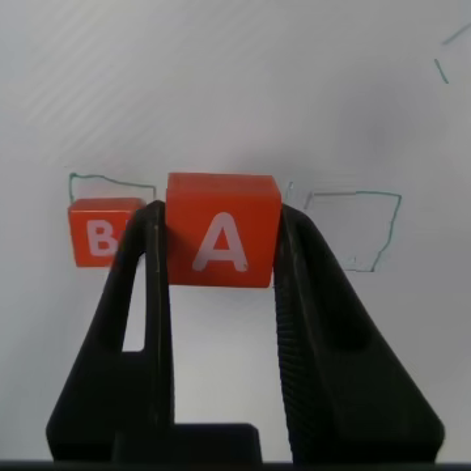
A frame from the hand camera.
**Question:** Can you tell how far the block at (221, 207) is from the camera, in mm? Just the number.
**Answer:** 109

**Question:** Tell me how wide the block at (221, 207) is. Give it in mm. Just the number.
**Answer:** 29

